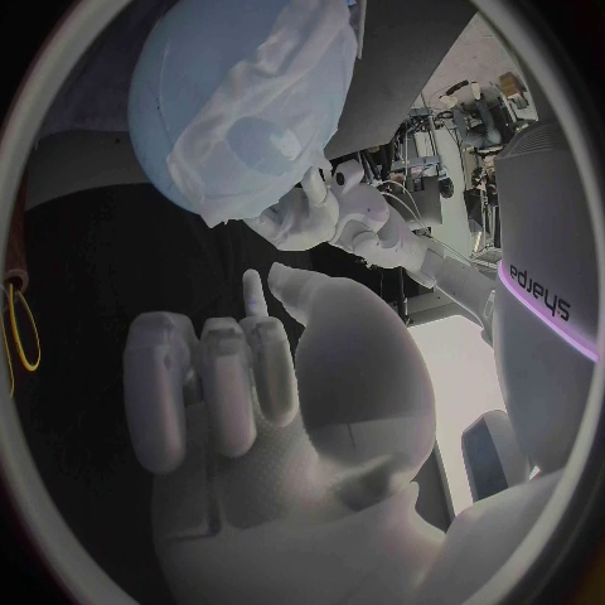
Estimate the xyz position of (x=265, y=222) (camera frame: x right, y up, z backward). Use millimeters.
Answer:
(-46, 91, -229)

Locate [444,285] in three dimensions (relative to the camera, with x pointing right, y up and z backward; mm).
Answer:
(409, 36, -367)

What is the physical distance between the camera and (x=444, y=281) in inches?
14.43

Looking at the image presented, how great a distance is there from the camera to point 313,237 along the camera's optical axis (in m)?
0.267

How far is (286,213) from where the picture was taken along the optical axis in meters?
0.243

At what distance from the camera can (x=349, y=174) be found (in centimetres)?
22.4

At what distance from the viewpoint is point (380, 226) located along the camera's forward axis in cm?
26.0

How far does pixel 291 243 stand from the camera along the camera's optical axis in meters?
0.266

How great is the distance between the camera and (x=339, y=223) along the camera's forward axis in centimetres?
26.1

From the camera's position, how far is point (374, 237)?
0.271 meters

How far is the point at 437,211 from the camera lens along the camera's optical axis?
1.045 metres

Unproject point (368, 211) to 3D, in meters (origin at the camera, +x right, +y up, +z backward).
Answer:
(0.116, 0.119, -0.247)
